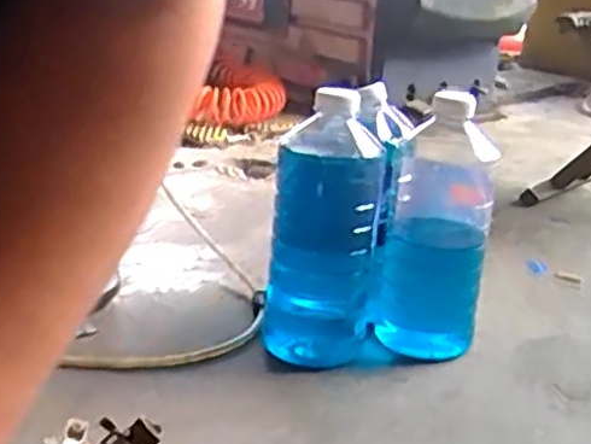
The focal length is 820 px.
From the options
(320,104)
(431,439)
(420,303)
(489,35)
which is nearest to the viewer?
(431,439)

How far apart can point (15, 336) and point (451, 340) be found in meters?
0.56

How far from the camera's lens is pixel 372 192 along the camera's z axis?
73.9cm

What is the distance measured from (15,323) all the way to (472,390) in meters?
0.50

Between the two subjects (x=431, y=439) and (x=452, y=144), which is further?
(x=452, y=144)

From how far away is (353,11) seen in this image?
1747 millimetres

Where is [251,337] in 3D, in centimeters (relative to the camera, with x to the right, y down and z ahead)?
(-4.3, 11.4, 81.7)

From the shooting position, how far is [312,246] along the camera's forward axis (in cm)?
77.2

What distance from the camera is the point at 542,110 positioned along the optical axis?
2.13 metres

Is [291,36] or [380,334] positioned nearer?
[380,334]

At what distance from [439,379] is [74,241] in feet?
1.64

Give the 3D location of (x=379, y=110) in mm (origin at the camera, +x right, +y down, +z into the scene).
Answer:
(83, -111, 817)

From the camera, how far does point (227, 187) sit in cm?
135.5

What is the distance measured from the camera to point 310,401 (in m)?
0.72

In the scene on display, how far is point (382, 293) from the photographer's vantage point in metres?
0.83

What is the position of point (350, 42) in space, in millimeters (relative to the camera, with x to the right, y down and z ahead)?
(117, -381, 1753)

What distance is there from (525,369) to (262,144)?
0.89 m

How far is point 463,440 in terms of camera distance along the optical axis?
2.195ft

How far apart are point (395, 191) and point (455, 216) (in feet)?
0.23

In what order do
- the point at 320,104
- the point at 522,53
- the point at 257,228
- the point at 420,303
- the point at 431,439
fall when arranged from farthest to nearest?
the point at 522,53 > the point at 257,228 > the point at 420,303 > the point at 320,104 > the point at 431,439

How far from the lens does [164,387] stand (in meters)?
0.73

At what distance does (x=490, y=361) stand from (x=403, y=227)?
0.513ft

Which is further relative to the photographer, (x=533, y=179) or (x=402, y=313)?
(x=533, y=179)
